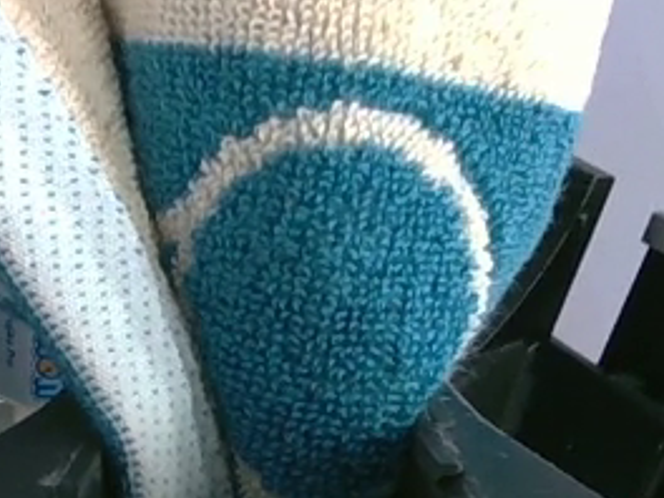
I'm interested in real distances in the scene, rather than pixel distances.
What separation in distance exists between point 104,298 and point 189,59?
0.083 ft

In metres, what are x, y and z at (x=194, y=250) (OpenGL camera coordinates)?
(-0.014, 0.000, -0.102)

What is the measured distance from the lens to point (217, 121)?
9.8cm

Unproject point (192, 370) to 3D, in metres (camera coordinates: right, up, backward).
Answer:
(-0.015, -0.013, -0.105)

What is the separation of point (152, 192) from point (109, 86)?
0.039 ft

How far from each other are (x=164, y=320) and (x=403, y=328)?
25mm

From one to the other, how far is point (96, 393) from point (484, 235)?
4.4 centimetres

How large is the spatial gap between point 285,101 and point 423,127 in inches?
0.56

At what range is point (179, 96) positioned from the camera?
0.324 feet

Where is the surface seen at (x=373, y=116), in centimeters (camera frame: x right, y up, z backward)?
(0.4, 1.3, -9.7)

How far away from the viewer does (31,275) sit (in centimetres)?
9.4

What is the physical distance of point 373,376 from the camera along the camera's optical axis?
0.341 feet

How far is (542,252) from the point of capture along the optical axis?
0.255 meters

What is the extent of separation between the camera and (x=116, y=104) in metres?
0.102

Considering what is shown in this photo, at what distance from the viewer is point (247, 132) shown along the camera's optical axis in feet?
0.320

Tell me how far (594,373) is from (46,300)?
0.198m

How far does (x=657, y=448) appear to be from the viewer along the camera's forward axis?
0.252 m

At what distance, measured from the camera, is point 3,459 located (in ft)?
0.307
